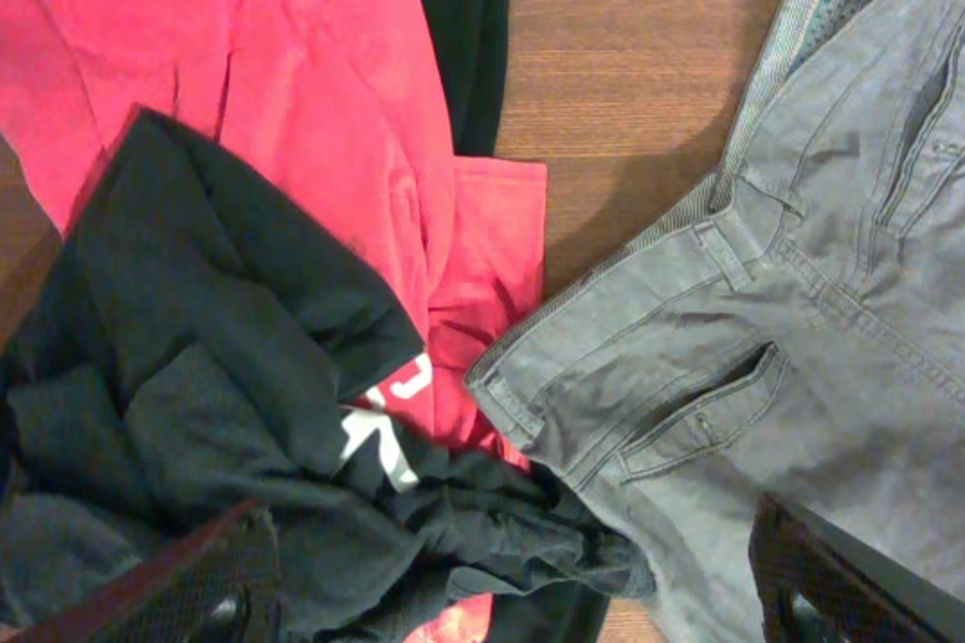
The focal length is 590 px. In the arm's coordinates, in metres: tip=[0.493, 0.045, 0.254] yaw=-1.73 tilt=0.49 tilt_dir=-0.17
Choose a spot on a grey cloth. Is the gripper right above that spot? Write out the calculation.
Grey cloth: pixel (818, 348)
Where the gripper would land: (513, 394)
Error right in the image ≈ 0.188 m
Error up in the image ≈ 0.026 m
Image right, in the arm's axes = (cos(yaw), sin(yaw)) = (cos(-1.73), sin(-1.73)) = (-0.159, -0.987)
Image up, in the arm's axes = (-sin(yaw), cos(yaw)) = (0.987, -0.159)
Move = error right × image right + error up × image up = 0.188 × (-0.159, -0.987) + 0.026 × (0.987, -0.159) = (-0.004, -0.190) m
Target = tip + move = (0.493, 0.045) + (-0.004, -0.190) = (0.489, -0.145) m
Distance to move = √((-0.004)² + (-0.190)²) = 0.190 m
Lined up (within 0.02 m)? 0.190 ≥ 0.02, so no
